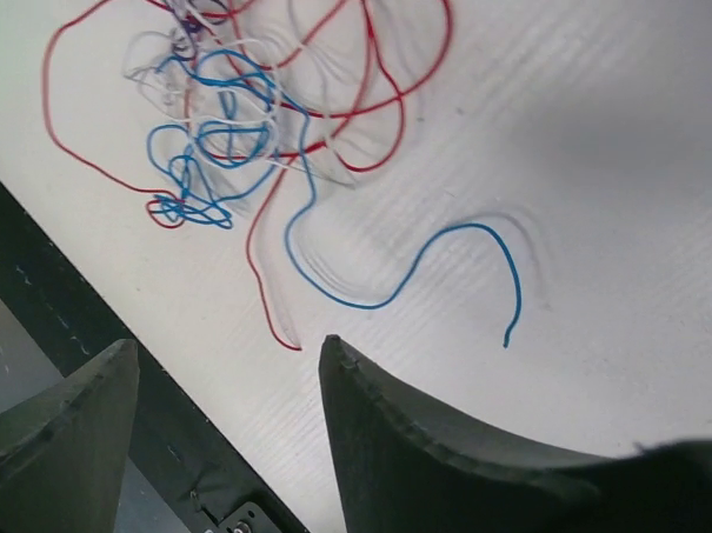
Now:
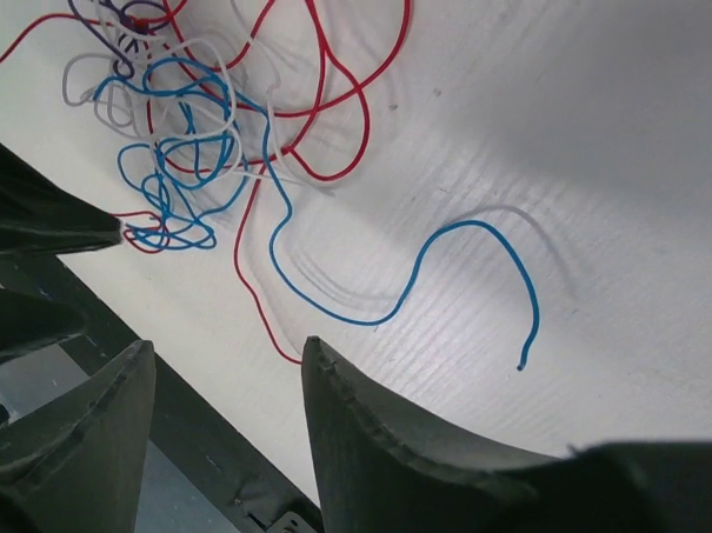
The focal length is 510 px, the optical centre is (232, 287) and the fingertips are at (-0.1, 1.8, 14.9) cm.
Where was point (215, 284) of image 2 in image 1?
[219, 266]
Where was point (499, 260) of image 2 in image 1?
[490, 259]
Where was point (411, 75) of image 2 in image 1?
[438, 95]
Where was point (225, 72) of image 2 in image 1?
[275, 71]
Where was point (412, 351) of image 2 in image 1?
[402, 337]
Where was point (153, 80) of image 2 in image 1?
[203, 69]
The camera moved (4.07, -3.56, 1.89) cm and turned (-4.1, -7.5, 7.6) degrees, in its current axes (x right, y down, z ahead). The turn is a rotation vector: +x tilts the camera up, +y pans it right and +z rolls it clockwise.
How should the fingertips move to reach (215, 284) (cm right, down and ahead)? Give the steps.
Same point in image 1: (219, 266)
Lens distortion: small
Without the rotation = (219, 266) rotated by (4.1, 7.5, -7.6) degrees = (281, 227)
Shift in x = 281 - 215 = 66 px
Pixels from centre = 281 - 232 = 49 px
Depth = (focal length * move right - pixels from centre * move ahead) / shift = (510 * 4.07 - 49 * 1.89) / 66 = (2075.7 - 92.61) / 66 = 1983.09 / 66 = 30.0 cm
Right of the camera = (x - centre x) * depth / focal length = (215 - 232) * 30.0 / 510 = -1.0 cm
Down from the camera = (y - centre y) * depth / focal length = (284 - 287) * 30.0 / 510 = -0.2 cm
Offset = (right, down, depth) - fingertips = (-1.0, -0.2, 30.0) - (-0.1, 1.8, 14.9) = (-0.9, -2.0, 15.1) cm
If I closed now, would that point be between the fingertips? no
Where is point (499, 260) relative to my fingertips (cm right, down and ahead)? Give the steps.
Same point in image 1: (490, 259)
Lens distortion: small
Without the rotation = (490, 259) rotated by (4.1, 7.5, -7.6) degrees = (574, 177)
Shift in y = 177 - 260 = -83 px
Pixels from centre = 177 - 287 = -110 px
Depth = (focal length * move down - pixels from centre * move ahead) / shift = (510 * (-3.56) - (-110) * 1.89) / (-83) = (-1815.6 - (-207.9)) / (-83) = -1607.7 / (-83) = 19.4 cm
Right of the camera = (x - centre x) * depth / focal length = (499 - 232) * 19.4 / 510 = 10.2 cm
Down from the camera = (y - centre y) * depth / focal length = (260 - 287) * 19.4 / 510 = -1.0 cm
Offset = (right, down, depth) - fingertips = (10.2, -1.0, 19.4) - (-0.1, 1.8, 14.9) = (10.3, -2.8, 4.5) cm
If I closed now, would that point be between the fingertips? no
